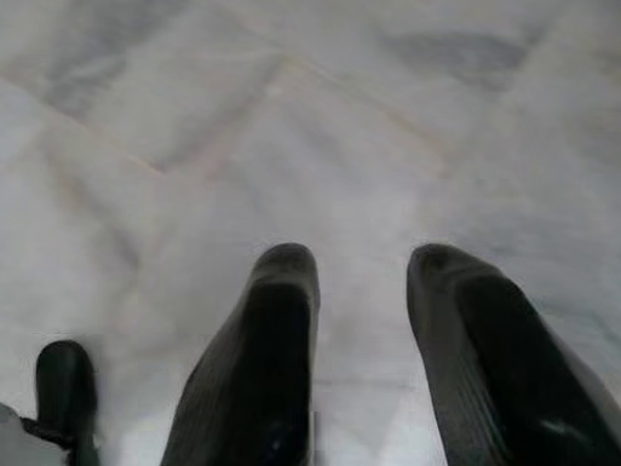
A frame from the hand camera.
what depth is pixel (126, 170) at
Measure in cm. around 67.8 centimetres
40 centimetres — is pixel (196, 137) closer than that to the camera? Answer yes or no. no
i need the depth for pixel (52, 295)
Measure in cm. around 64.3 centimetres
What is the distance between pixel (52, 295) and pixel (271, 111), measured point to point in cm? around 39.0 centimetres
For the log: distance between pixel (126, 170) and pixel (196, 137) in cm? around 10.9 centimetres
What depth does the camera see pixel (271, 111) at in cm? around 68.5 centimetres
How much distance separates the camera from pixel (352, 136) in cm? around 66.9 centimetres
